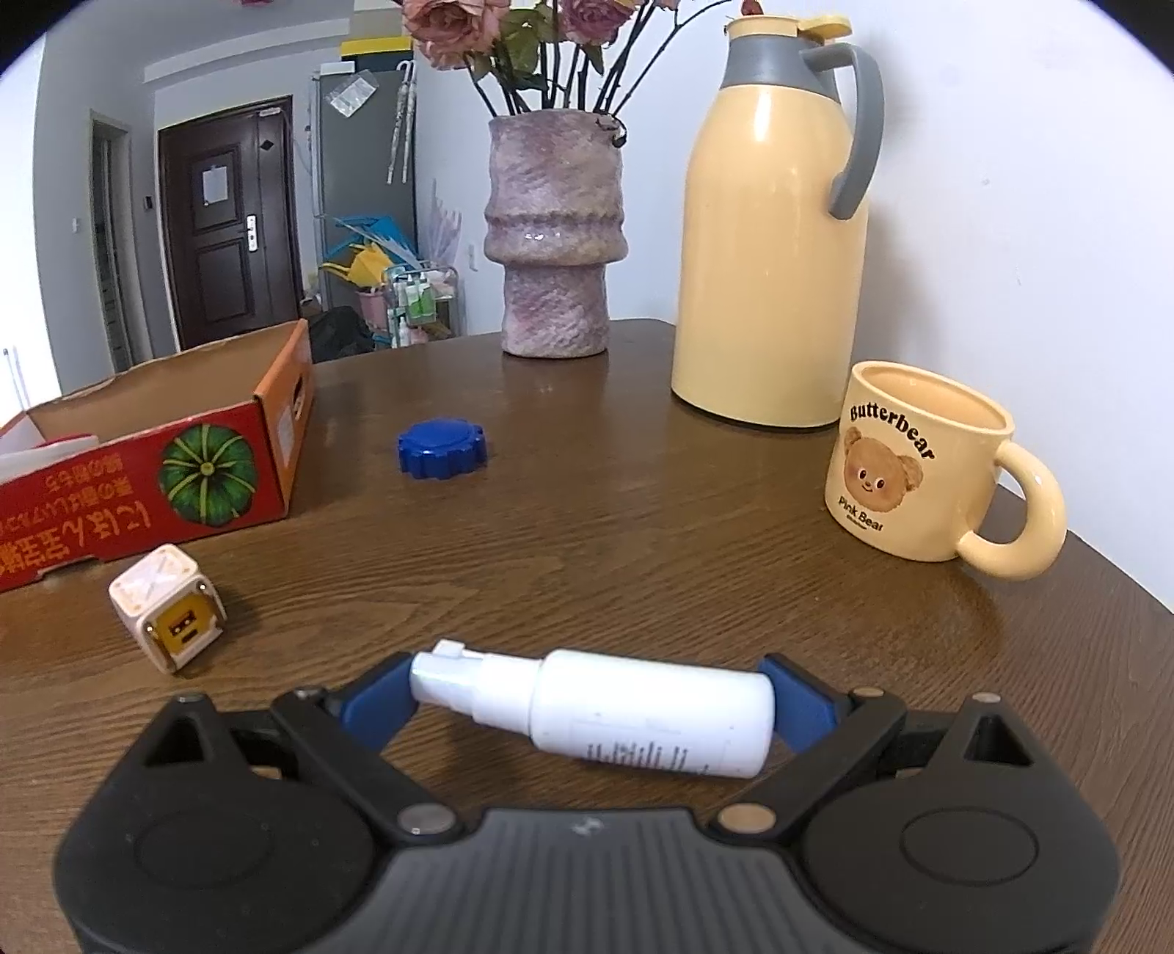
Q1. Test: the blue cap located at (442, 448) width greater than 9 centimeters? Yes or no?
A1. no

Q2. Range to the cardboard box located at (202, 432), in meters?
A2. It's roughly 0.223 meters from the lens.

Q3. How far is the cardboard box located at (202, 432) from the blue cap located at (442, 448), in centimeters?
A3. Estimated: 13.8 centimeters.

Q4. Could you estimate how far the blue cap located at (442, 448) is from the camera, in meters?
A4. About 0.305 meters.

